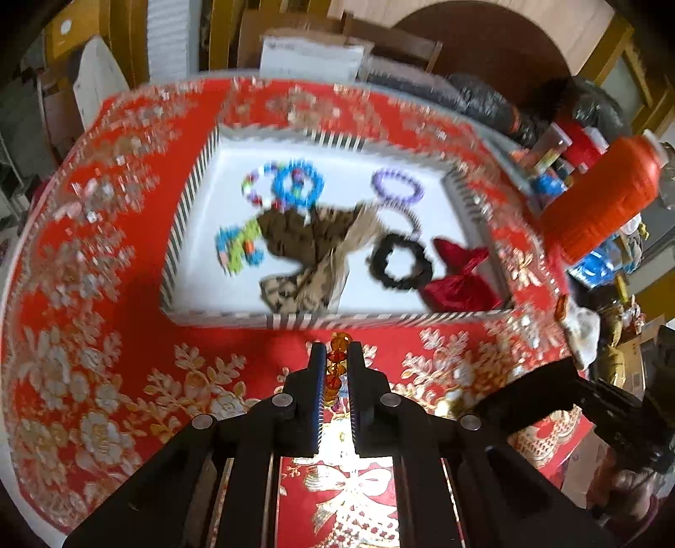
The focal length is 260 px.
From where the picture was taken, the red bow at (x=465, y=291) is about 24 cm away.
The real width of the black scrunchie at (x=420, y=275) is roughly 6 cm.
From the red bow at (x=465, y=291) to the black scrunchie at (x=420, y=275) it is 5 cm.
